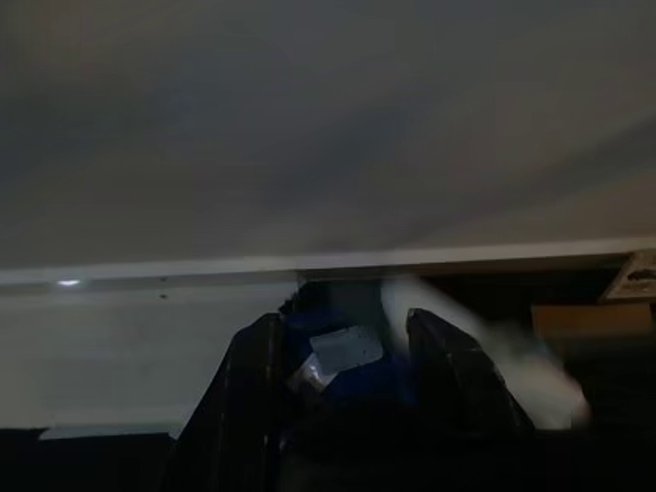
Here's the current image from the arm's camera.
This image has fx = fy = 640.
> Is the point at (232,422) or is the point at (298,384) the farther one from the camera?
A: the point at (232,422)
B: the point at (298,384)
B: the point at (298,384)
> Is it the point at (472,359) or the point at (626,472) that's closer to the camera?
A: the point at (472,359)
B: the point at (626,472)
B: the point at (626,472)
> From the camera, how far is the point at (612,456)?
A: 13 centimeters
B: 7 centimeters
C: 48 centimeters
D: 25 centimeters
B: 7 centimeters
